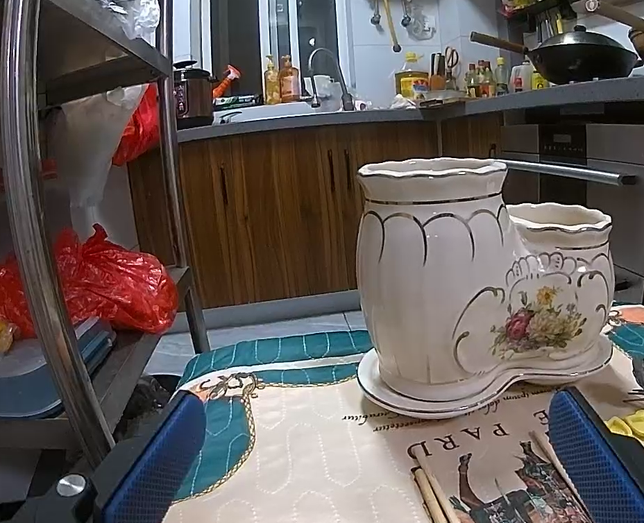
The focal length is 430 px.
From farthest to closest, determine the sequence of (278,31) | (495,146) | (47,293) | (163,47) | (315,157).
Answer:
(278,31) → (315,157) → (495,146) → (163,47) → (47,293)

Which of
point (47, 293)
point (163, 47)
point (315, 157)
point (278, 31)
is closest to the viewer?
point (47, 293)

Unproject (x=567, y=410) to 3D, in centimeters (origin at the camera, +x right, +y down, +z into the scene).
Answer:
(6.2, 3.9, 9.2)

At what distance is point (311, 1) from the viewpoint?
203.0 centimetres

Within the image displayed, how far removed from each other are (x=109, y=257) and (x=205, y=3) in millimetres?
1984

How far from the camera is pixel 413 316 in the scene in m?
0.215

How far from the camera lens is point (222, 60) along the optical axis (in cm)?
205.8

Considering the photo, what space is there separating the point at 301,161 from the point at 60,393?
4.361ft

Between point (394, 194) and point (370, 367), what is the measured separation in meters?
0.125

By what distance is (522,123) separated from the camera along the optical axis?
3.373ft

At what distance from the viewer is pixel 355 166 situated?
1.585 metres

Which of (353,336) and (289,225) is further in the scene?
(289,225)

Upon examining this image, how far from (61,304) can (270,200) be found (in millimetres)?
1280

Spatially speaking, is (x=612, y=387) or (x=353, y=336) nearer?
(x=612, y=387)

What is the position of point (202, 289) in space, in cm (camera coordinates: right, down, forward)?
(-47.6, 10.8, 164.8)

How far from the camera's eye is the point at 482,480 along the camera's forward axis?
7.43 inches

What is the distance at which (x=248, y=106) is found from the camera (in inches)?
80.83

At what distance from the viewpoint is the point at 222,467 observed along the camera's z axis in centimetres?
22.1

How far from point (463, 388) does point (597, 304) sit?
98 millimetres

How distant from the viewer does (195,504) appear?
19.0 centimetres

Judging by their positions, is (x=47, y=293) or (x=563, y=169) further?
(x=563, y=169)

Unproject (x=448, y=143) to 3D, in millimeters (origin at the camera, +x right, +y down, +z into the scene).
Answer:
(469, -448, 1520)

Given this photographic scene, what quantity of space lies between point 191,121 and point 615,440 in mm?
1738
